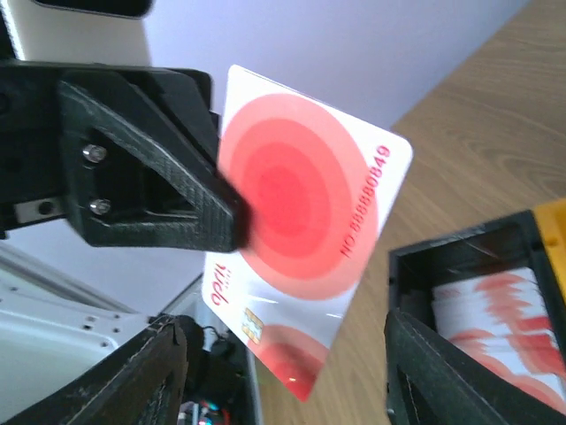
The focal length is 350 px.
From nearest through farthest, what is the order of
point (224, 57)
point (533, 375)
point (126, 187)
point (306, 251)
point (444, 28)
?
1. point (306, 251)
2. point (126, 187)
3. point (533, 375)
4. point (224, 57)
5. point (444, 28)

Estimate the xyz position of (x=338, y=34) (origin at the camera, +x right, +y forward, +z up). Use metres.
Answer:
(0.088, 0.562, 0.292)

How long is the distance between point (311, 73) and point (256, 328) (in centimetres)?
55.1

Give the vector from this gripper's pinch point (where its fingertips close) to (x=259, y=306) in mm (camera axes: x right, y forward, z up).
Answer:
(-8, 11, 4)

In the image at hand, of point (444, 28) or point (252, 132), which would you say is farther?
point (444, 28)

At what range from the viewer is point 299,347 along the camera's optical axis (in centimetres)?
10.0

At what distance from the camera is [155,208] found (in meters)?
0.14

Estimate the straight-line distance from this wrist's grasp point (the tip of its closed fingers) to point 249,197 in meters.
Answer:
0.04

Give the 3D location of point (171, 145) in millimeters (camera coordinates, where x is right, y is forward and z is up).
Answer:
(-35, 106, 21)

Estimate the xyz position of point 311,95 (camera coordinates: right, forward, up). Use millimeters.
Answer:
(48, 603, 207)

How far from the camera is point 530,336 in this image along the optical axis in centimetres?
26.2

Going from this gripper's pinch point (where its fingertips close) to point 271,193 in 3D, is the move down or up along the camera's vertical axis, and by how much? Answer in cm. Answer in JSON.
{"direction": "up", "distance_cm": 3.8}

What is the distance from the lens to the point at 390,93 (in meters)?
0.63

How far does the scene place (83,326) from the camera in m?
0.37

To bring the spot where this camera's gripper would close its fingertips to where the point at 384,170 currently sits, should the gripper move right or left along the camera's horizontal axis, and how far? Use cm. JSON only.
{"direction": "right", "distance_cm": 2.0}

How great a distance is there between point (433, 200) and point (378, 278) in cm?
12.2

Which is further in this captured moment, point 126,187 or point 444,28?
point 444,28

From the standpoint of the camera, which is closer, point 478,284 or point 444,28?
point 478,284

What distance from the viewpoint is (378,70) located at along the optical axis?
603 mm

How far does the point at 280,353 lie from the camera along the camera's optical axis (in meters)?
0.11

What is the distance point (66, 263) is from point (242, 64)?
51.5 centimetres

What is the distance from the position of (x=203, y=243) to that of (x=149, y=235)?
1.02 inches

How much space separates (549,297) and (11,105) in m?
0.29

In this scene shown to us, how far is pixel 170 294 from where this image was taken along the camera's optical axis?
777mm

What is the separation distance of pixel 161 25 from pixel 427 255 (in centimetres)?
48.7

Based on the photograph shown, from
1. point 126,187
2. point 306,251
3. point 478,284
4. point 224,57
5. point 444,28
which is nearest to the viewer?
point 306,251

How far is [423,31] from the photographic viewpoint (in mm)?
585
